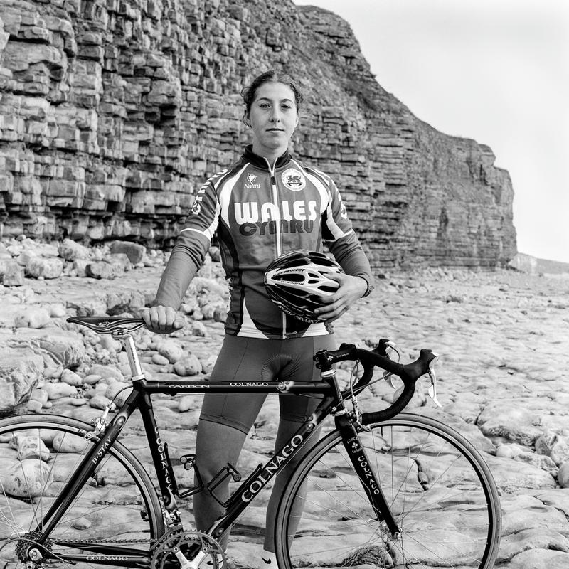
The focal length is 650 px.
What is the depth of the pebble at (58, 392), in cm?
622.3
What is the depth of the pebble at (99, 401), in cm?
597.3
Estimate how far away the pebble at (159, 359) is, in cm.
803.9
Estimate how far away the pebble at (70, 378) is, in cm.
665.6
